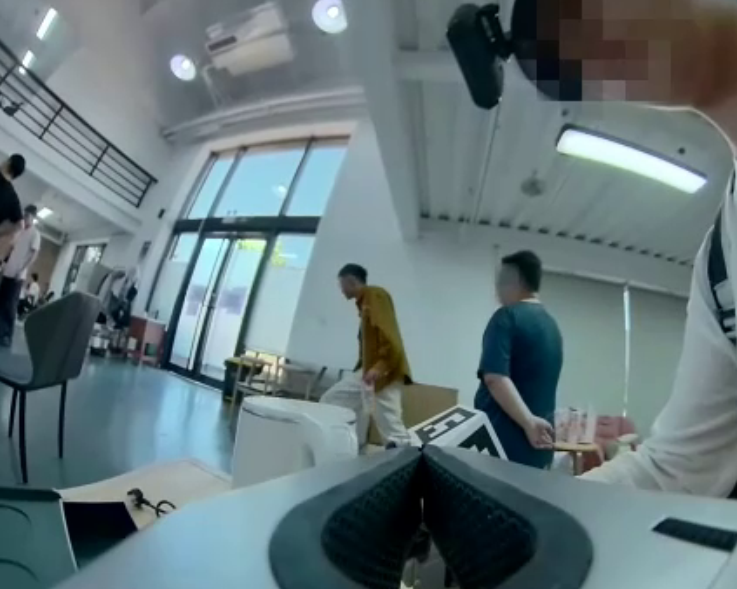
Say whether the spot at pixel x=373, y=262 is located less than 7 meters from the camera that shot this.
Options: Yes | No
Yes
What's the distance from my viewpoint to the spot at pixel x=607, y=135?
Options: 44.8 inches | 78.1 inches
44.8 inches
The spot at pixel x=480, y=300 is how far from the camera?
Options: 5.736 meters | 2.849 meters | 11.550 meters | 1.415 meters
2.849 meters
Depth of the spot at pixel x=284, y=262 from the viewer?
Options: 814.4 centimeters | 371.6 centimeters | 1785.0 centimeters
371.6 centimeters
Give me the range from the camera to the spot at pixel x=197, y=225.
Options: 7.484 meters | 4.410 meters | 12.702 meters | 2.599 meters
4.410 meters
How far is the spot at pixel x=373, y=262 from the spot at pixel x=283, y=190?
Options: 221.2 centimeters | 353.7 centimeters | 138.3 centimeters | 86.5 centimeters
221.2 centimeters
